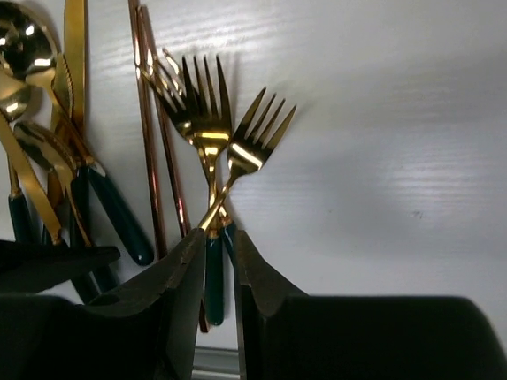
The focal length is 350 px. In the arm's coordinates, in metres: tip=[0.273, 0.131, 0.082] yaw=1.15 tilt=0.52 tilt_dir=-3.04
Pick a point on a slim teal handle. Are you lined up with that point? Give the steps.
Slim teal handle: pixel (20, 216)
Spot straight below the gripper: (254, 179)
Gap right in the image ≈ -0.175 m
Gap up in the image ≈ -0.044 m
Image right, in the arm's axes = (cos(yaw), sin(yaw)) = (cos(1.15), sin(1.15)) = (0.408, 0.913)
Image up, in the arm's axes = (-sin(yaw), cos(yaw)) = (-0.913, 0.408)
Move = gap right · image right + gap up · image up = -0.175 · (0.408, 0.913) + (-0.044) · (-0.913, 0.408) = (-0.031, -0.178) m
New position = tip + move = (0.273, 0.131) + (-0.031, -0.178) = (0.242, -0.047) m
Length of the move = √((-0.031)² + (-0.178)²) = 0.181 m
Lined up (within 0.02 m)? 0.181 ≥ 0.02, so no
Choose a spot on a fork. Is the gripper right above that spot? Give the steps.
Fork: pixel (252, 146)
Spot straight below the gripper: (254, 179)
Gap right in the image ≈ 0.000 m
Gap up in the image ≈ 0.021 m
Image right, in the arm's axes = (cos(yaw), sin(yaw)) = (cos(1.15), sin(1.15)) = (0.408, 0.913)
Image up, in the arm's axes = (-sin(yaw), cos(yaw)) = (-0.913, 0.408)
Move = gap right · image right + gap up · image up = 0.000 · (0.408, 0.913) + 0.021 · (-0.913, 0.408) = (-0.019, 0.009) m
New position = tip + move = (0.273, 0.131) + (-0.019, 0.009) = (0.254, 0.140) m
Length of the move = √((-0.019)² + 0.009²) = 0.021 m
Lined up (within 0.02 m)? 0.021 ≥ 0.02, so no
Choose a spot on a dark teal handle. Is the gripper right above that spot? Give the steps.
Dark teal handle: pixel (215, 261)
Spot straight below the gripper: (254, 179)
Gap right in the image ≈ -0.024 m
Gap up in the image ≈ -0.060 m
Image right, in the arm's axes = (cos(yaw), sin(yaw)) = (cos(1.15), sin(1.15)) = (0.408, 0.913)
Image up, in the arm's axes = (-sin(yaw), cos(yaw)) = (-0.913, 0.408)
Move = gap right · image right + gap up · image up = -0.024 · (0.408, 0.913) + (-0.060) · (-0.913, 0.408) = (0.045, -0.046) m
New position = tip + move = (0.273, 0.131) + (0.045, -0.046) = (0.318, 0.085) m
Length of the move = √(0.045² + (-0.046)²) = 0.064 m
Lined up (within 0.02 m)? 0.064 ≥ 0.02, so no
